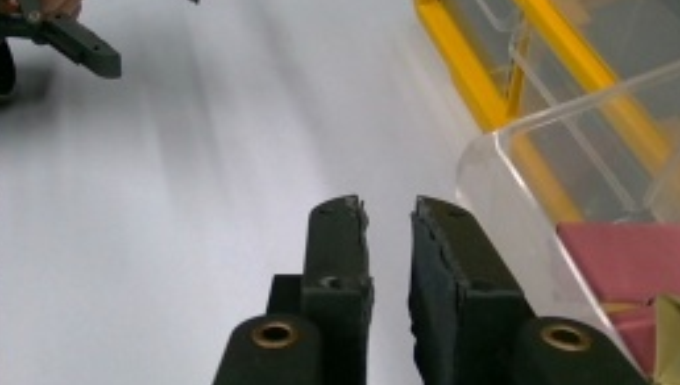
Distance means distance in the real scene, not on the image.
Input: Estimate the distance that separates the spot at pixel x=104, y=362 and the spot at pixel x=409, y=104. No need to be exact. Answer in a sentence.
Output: That's roughly 10 in.
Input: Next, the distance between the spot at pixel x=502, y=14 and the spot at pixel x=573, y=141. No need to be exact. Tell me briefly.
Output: About 6 in, straight-line.
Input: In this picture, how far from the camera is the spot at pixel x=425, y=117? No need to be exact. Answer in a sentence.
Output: Its depth is about 16 in.
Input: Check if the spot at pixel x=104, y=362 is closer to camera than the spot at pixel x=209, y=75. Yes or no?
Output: Yes.
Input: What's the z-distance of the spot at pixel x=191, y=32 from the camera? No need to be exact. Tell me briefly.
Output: About 19 in.
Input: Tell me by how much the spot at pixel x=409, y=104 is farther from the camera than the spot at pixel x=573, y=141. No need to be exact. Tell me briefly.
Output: About 10 in further away.
